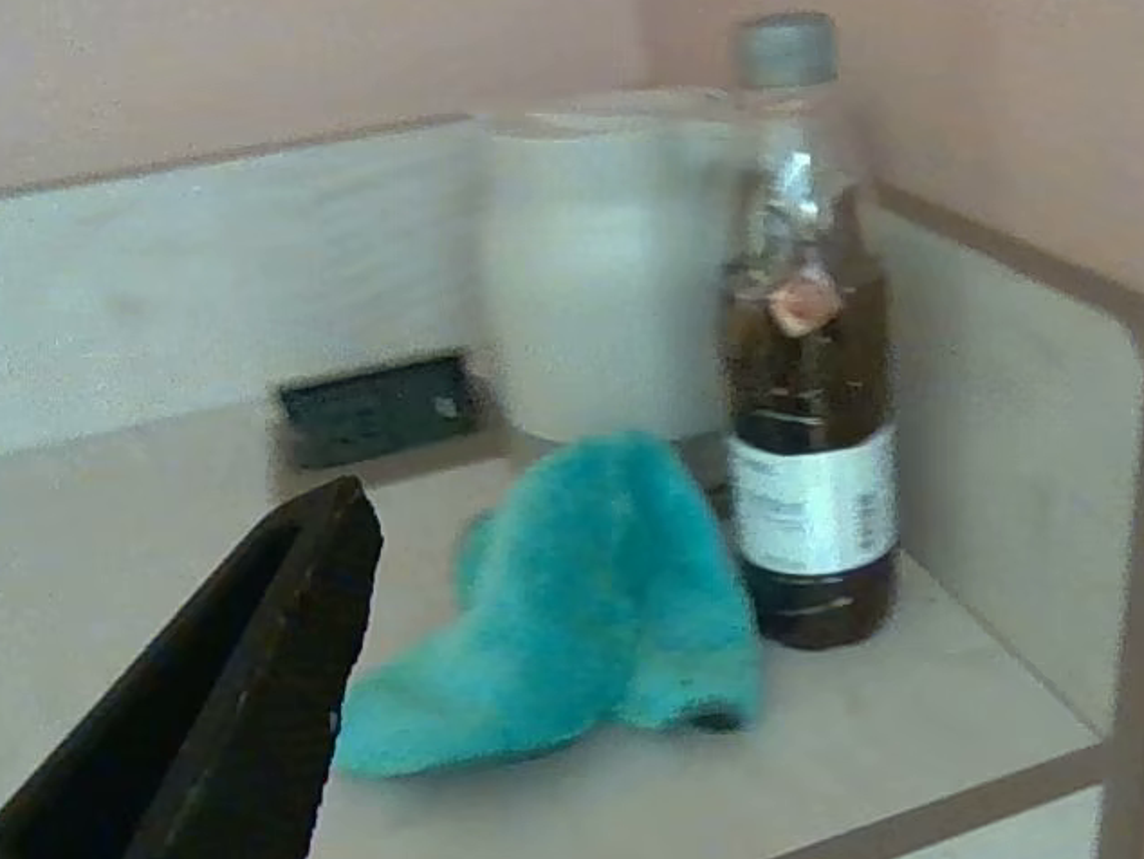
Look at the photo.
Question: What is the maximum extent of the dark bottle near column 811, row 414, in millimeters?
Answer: 230 millimeters

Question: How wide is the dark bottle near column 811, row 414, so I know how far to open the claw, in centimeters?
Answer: 5.6 centimeters

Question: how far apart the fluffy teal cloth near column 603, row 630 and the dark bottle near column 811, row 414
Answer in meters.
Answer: 0.109 meters

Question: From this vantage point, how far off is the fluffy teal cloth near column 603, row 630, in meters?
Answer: 0.429 meters

